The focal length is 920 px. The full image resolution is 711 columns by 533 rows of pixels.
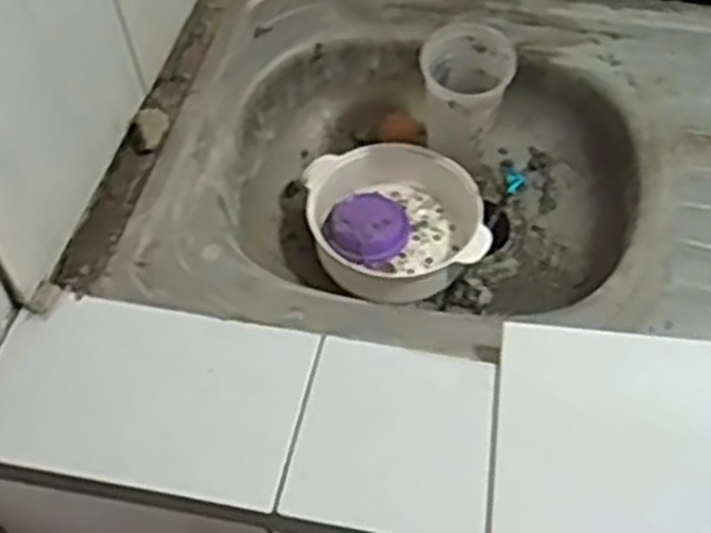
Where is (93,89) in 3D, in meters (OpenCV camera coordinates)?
(-0.232, -0.158, 0.819)

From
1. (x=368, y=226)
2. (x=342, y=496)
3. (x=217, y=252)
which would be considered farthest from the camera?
(x=368, y=226)

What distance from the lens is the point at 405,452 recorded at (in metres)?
0.684

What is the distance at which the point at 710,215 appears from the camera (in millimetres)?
825

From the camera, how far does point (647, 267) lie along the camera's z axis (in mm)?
807

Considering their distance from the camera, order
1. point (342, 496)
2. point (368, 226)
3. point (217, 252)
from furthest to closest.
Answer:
1. point (368, 226)
2. point (217, 252)
3. point (342, 496)

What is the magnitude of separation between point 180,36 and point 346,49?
177 millimetres

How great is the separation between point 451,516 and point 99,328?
1.043 ft

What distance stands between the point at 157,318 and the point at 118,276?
7.8 cm

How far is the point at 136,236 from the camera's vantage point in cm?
83.6

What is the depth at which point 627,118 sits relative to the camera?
3.037 ft

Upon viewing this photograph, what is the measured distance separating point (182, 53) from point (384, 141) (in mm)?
235

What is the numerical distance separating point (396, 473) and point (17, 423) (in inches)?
11.23

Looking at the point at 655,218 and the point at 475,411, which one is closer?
the point at 475,411

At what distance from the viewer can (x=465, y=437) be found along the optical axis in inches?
27.03

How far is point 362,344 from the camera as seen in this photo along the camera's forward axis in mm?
726

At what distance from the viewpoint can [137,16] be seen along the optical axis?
34.05 inches

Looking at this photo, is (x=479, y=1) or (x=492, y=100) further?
(x=479, y=1)

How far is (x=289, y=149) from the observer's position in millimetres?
1012

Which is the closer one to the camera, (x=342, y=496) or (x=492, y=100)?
(x=342, y=496)

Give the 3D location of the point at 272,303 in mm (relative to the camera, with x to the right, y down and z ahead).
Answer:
(-71, 32, 796)

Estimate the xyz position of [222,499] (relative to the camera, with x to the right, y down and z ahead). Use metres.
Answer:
(-0.093, 0.164, 0.665)

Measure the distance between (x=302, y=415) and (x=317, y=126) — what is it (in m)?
0.428
